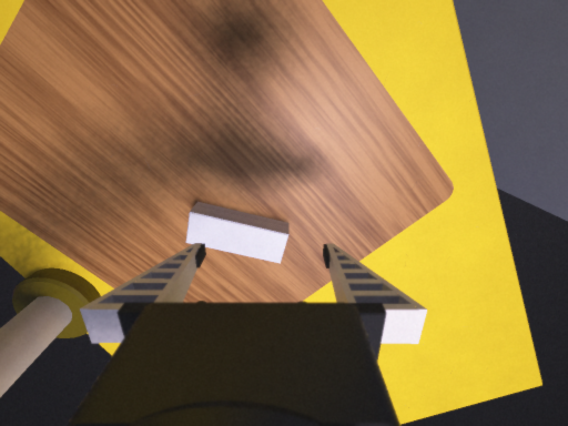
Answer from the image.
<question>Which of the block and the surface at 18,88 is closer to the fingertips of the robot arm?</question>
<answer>The block</answer>
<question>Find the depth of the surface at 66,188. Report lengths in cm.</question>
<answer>27.0 cm</answer>
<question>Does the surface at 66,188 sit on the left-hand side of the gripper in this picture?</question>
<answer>Yep</answer>
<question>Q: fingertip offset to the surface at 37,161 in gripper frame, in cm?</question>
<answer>22.2 cm left / 2.5 cm up / 12.3 cm forward</answer>
